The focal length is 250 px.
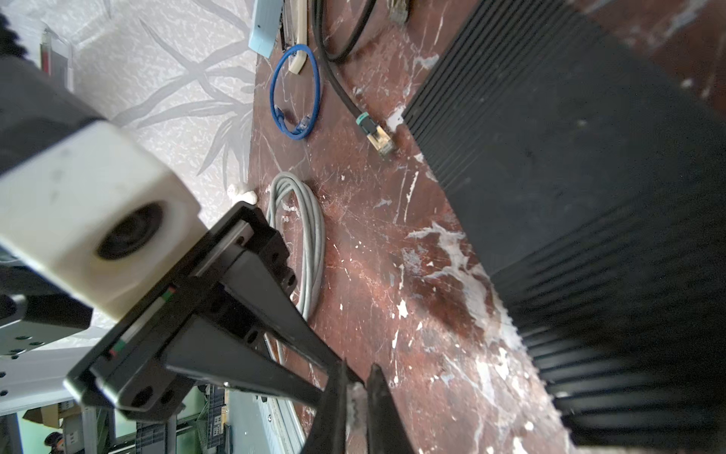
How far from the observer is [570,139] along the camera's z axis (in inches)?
3.03

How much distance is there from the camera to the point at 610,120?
0.070 metres

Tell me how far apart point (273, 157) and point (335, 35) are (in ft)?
0.762

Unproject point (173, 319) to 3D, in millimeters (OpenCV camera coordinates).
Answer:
(-76, 36, 108)

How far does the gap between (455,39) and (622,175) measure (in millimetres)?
81

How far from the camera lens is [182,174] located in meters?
0.635

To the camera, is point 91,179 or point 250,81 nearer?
point 91,179

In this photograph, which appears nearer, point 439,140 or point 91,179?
point 91,179

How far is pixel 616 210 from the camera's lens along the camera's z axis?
68 millimetres

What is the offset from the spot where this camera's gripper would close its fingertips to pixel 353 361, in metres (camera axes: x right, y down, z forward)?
(0.000, 0.057, 0.127)

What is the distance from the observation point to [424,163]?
0.160m

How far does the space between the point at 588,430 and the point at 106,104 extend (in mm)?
805

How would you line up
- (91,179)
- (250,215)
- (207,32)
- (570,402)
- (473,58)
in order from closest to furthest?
(91,179)
(570,402)
(473,58)
(250,215)
(207,32)

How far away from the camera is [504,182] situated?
3.65 inches

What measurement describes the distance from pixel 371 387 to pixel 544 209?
0.076 metres

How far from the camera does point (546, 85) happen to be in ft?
0.270

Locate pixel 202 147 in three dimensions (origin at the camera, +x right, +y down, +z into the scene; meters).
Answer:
(-0.379, -0.192, 0.641)

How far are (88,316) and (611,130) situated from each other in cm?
28.0

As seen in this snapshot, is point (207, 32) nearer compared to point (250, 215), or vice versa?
point (250, 215)

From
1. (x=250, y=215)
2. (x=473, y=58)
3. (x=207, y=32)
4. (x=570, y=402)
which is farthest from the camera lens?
(x=207, y=32)

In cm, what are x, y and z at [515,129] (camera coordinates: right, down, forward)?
(5.7, -3.3, 9.0)

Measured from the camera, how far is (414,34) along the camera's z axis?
17.0cm

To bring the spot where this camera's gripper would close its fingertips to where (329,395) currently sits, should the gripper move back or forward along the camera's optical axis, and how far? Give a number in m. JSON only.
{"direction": "back", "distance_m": 0.020}

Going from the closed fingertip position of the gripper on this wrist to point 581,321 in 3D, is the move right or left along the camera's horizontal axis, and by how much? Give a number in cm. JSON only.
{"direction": "right", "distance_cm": 6.6}

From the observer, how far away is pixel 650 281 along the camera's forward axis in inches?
2.47

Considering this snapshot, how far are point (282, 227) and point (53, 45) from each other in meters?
0.553

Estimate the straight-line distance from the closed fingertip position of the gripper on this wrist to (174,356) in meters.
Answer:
0.070
